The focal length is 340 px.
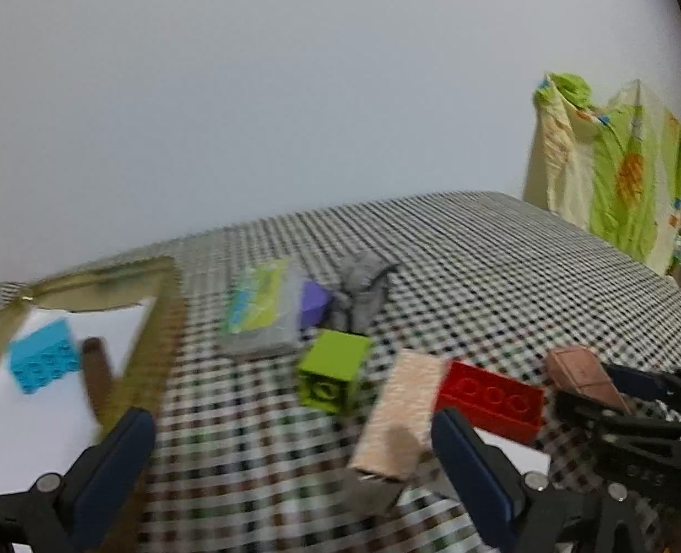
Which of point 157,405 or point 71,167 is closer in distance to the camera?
point 157,405

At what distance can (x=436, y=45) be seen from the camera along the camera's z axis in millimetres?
451

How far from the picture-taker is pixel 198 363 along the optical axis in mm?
207

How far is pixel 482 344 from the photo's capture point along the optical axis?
0.226m

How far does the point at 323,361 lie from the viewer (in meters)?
0.168

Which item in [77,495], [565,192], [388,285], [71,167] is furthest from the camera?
[565,192]

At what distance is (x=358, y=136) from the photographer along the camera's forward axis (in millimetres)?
496

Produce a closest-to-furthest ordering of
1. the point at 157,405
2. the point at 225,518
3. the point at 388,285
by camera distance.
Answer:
the point at 225,518 < the point at 157,405 < the point at 388,285

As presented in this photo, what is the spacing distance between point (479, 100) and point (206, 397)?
0.624m

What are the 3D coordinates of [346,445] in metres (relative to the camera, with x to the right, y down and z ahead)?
(0.005, 0.084, 0.155)

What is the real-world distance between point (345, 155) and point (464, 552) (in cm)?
50.5

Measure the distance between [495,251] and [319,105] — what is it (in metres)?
0.313

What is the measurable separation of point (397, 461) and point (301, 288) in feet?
0.469

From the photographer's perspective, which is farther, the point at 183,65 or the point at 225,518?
the point at 183,65

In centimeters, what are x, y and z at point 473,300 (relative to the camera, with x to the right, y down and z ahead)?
(11.4, 1.8, 27.5)

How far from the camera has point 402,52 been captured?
0.445 metres

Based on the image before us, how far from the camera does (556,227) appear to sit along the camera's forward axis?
44.6cm

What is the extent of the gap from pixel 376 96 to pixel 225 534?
21.37 inches

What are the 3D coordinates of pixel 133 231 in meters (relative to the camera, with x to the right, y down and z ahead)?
(-0.291, -0.070, 0.417)

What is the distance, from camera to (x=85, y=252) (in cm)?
39.5

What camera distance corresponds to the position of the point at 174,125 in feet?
1.254

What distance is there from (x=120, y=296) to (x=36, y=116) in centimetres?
32.3

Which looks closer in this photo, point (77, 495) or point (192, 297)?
point (77, 495)
